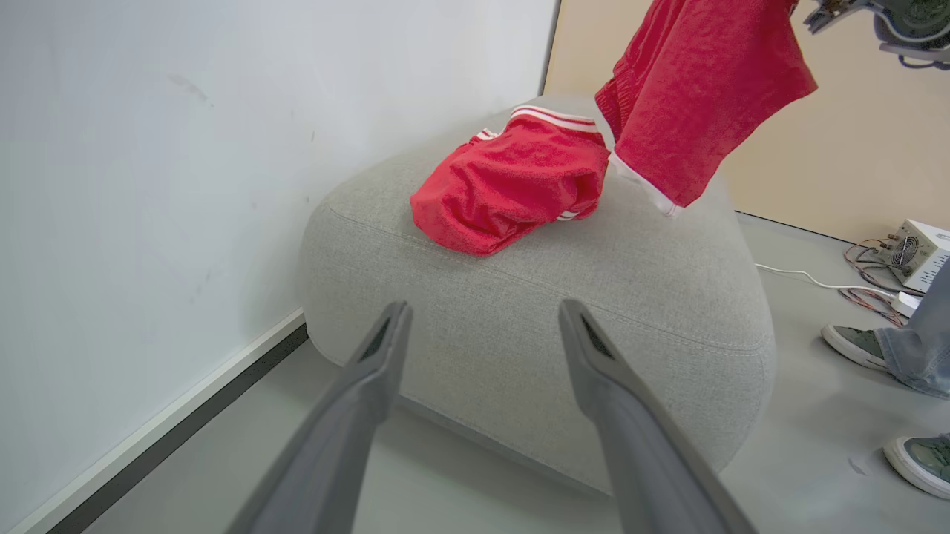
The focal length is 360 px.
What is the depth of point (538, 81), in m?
1.454
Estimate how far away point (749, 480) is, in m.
0.558
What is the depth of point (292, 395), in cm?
58.2
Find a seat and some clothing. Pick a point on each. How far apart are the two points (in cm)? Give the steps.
Seat: at (535, 334), depth ≈ 35.4 cm
Clothing: at (511, 186), depth ≈ 34.3 cm
Offset across the image ≈ 14.4 cm
Depth offset = 35.4 − 34.3 = 1.1 cm
Total distance = √(offset across the image² + depth offset²) = √(14.4² + 1.1²) = 14.4 cm
